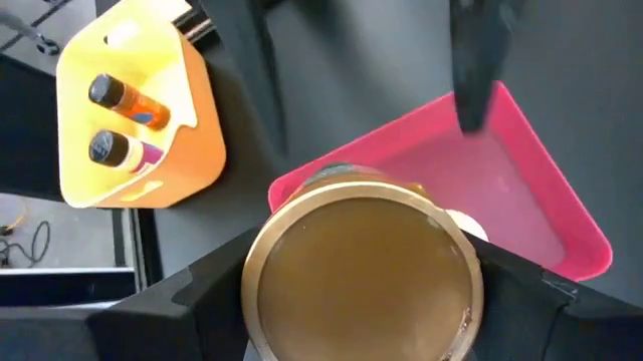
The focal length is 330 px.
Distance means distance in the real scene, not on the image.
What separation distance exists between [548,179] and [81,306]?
149.0 cm

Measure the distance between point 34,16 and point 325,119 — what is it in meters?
3.21

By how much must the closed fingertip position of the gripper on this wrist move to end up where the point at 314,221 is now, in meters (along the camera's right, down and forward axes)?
(-0.012, -0.010, -0.035)

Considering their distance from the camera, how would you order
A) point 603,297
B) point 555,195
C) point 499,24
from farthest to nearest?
point 555,195 → point 499,24 → point 603,297

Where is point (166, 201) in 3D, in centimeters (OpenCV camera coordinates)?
(-22.3, 2.5, 45.7)

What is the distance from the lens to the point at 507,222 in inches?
12.60

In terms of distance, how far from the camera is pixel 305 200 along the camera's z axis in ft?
0.24

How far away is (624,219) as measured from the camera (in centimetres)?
28.9

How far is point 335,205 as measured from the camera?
0.07 meters

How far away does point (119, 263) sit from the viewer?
1659mm

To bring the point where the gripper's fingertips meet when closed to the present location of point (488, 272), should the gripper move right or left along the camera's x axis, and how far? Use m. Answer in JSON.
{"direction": "right", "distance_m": 0.030}

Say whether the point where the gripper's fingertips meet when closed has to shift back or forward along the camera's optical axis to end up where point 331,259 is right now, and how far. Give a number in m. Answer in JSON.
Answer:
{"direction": "back", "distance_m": 0.034}

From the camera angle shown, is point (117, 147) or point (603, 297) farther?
point (117, 147)

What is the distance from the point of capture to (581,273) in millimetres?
249

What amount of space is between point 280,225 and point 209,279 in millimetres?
19

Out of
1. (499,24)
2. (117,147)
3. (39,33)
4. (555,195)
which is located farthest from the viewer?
(39,33)

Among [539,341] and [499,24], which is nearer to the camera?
[539,341]

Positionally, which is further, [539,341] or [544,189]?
[544,189]

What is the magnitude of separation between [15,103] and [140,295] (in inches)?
69.37

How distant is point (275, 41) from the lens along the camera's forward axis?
48.5 centimetres

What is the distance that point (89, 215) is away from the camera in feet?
5.99

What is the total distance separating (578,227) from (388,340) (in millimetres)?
270

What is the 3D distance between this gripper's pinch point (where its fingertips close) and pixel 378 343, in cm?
3.8

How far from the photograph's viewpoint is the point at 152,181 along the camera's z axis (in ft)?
1.23

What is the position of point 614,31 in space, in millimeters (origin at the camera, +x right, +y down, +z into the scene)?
(294, -154, 327)

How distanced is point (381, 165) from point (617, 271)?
0.23m

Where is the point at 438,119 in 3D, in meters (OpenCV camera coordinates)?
(0.118, -0.066, 0.335)
